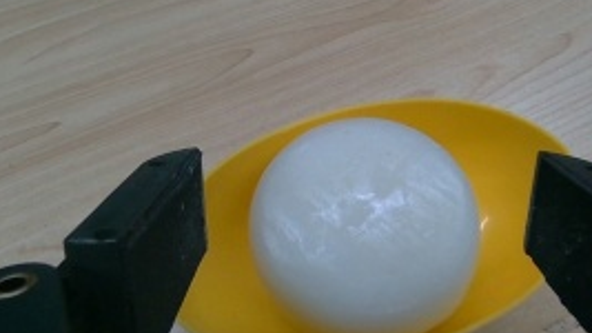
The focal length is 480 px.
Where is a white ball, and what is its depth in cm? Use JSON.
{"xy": [366, 214], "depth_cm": 12.9}
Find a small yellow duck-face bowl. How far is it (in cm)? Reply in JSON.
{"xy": [231, 314], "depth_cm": 14.1}
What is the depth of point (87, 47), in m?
0.250
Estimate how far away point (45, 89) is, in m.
0.236
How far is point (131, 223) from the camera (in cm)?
7.0
